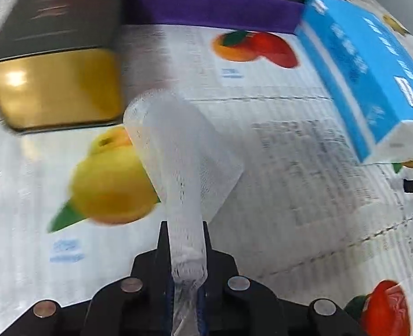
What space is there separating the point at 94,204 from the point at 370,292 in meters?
0.174

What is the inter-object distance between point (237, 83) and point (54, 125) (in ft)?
0.440

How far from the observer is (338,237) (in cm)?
15.5

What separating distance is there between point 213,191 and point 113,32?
97 millimetres

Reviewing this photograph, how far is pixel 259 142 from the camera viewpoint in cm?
18.0

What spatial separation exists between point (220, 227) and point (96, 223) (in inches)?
2.55

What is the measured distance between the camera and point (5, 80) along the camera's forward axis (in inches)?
4.44

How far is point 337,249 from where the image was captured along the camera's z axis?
15.1 cm

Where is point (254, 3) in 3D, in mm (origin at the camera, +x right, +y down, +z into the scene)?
(48, -151, 225)

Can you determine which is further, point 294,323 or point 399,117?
point 399,117

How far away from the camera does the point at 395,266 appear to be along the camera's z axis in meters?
0.152

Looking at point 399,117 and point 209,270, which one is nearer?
point 209,270

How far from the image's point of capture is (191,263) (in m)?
0.084

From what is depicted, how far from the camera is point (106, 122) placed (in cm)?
16.6

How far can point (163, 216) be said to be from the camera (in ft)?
0.470

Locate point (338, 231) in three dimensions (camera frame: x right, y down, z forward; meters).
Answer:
(0.083, 0.039, 0.157)

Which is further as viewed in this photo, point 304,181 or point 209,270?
point 304,181
